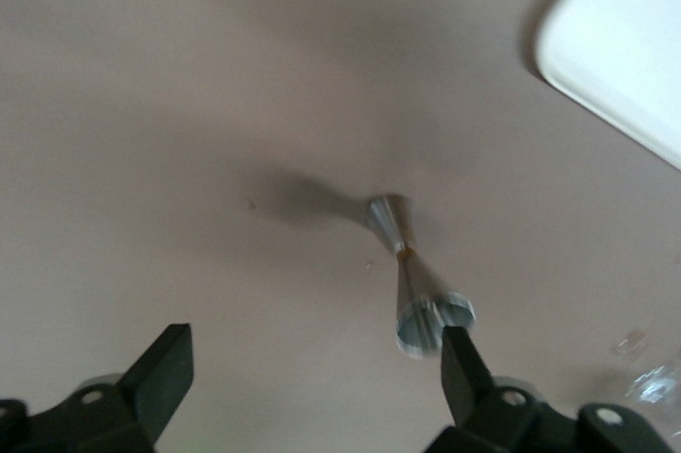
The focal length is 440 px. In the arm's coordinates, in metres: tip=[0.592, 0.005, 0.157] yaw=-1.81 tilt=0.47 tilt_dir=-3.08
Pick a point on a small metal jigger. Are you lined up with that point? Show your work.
Small metal jigger: pixel (429, 307)
Where the gripper would land: (293, 155)
Error right in the picture ≈ 0.072 m
Error up in the picture ≈ -0.061 m
Picture right, in the arm's axes = (cos(yaw), sin(yaw)) = (cos(-1.81), sin(-1.81)) = (-0.237, -0.972)
Picture up, in the arm's axes = (-sin(yaw), cos(yaw)) = (0.972, -0.237)
Move = error right · picture right + error up · picture up = 0.072 · (-0.237, -0.972) + (-0.061) · (0.972, -0.237) = (-0.076, -0.056) m
Target = tip + move = (0.592, 0.005) + (-0.076, -0.056) = (0.516, -0.051) m
Distance to move = √((-0.076)² + (-0.056)²) = 0.094 m
Lined up (within 0.02 m)? 0.094 ≥ 0.02, so no
